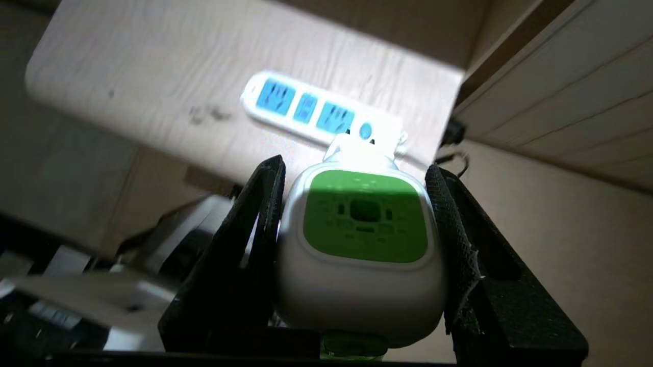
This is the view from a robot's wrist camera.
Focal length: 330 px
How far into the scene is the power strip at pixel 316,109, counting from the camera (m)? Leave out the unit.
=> 0.342
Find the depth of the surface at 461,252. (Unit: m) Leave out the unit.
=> 0.082
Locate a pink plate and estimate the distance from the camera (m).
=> no pink plate in this image
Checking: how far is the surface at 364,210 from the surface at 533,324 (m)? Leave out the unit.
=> 0.045
